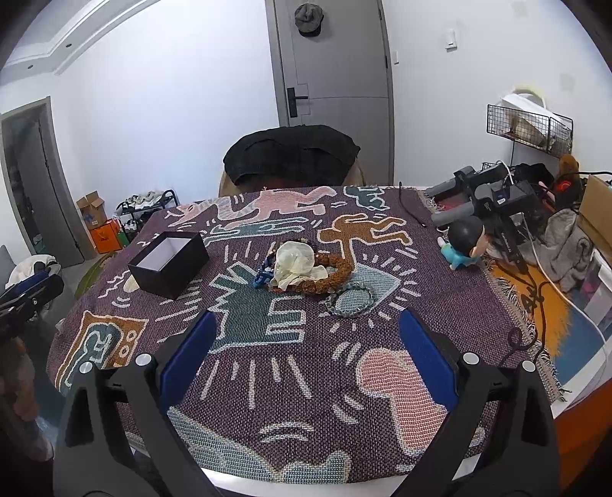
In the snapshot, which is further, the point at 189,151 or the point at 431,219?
the point at 189,151

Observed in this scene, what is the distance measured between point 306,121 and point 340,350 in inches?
69.10

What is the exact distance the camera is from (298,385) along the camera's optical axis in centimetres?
21.9

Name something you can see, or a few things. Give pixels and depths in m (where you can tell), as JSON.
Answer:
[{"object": "knobbly brown bead bracelet", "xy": [337, 273]}, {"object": "glossy plastic figurine", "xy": [464, 242], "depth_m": 0.293}, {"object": "bench", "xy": [290, 398], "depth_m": 0.207}, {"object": "coarse knitted purple patterned blanket", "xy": [439, 306], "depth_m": 0.274}, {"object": "matt black square cardboard box", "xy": [170, 273], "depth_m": 0.330}]

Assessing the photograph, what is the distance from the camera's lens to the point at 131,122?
1.479 meters

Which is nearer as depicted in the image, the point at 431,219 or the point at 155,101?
the point at 431,219

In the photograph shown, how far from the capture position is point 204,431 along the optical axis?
0.556ft

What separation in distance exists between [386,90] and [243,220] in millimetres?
1681

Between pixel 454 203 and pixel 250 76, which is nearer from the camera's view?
pixel 454 203

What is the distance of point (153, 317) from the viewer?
310 mm

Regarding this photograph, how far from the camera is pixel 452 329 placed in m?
0.240

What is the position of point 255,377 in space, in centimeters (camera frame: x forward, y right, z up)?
(23.0, -5.7, -14.8)

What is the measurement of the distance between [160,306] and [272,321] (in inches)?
8.03

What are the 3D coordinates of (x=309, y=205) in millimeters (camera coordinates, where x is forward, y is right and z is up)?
(585, 8, 98)

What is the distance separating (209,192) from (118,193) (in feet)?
3.672

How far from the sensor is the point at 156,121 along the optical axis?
1.522 metres

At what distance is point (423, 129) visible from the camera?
1.193m

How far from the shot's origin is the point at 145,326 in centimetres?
29.2
